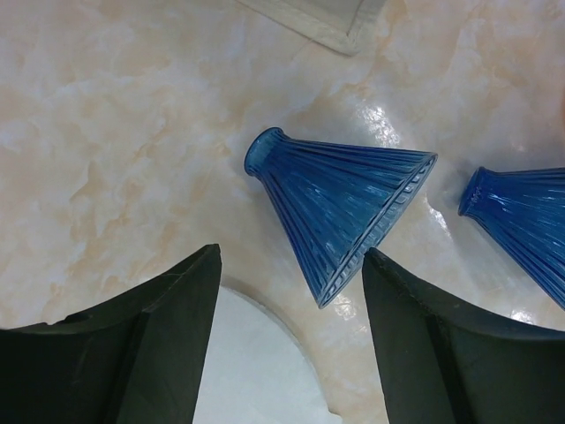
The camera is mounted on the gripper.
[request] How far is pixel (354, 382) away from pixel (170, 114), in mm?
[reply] approx. 208 mm
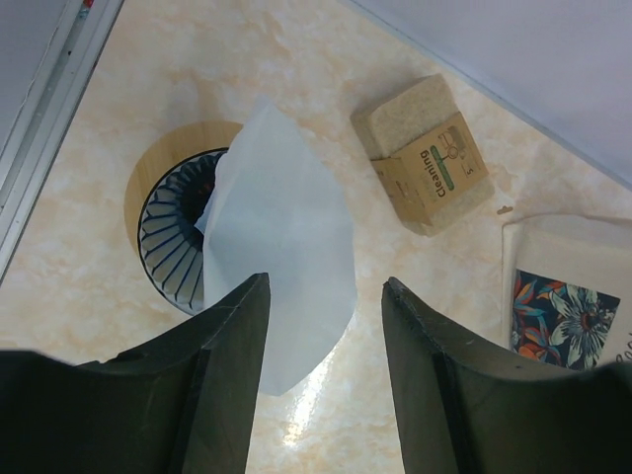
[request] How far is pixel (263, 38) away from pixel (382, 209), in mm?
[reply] approx. 223 mm
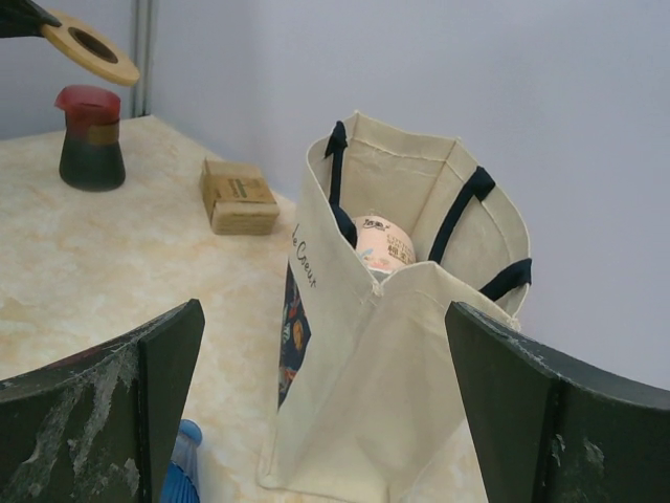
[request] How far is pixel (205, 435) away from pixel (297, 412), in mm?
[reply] approx. 112 mm
